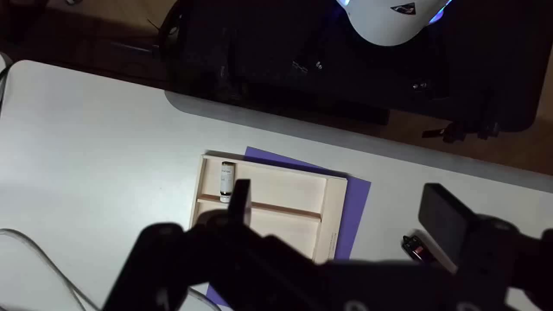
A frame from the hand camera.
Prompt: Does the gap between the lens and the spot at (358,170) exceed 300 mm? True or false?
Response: True.

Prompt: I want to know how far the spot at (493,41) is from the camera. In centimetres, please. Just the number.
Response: 59.1

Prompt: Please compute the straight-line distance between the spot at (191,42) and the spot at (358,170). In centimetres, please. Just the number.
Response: 41.2

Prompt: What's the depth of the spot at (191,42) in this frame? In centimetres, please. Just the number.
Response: 61.1

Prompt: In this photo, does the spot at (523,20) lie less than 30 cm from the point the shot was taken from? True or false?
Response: False.

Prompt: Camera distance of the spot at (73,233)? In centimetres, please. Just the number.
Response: 64.8

